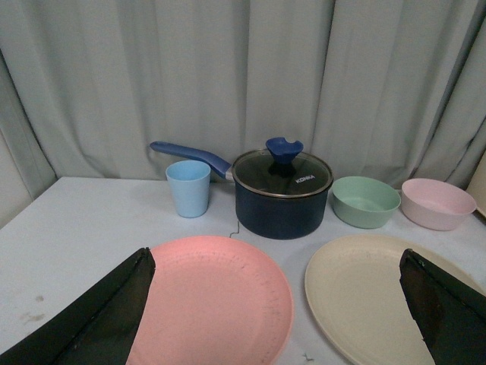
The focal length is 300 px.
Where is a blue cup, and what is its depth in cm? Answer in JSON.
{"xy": [190, 198], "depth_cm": 51.7}
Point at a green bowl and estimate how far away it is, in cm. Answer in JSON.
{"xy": [363, 201], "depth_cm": 59.2}
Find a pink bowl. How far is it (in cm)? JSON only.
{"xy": [441, 213], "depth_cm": 50.5}
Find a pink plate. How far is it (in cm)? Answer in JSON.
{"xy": [220, 304], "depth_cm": 38.7}
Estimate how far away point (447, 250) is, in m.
0.48
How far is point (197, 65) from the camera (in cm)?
49.6
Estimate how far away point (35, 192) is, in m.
0.59
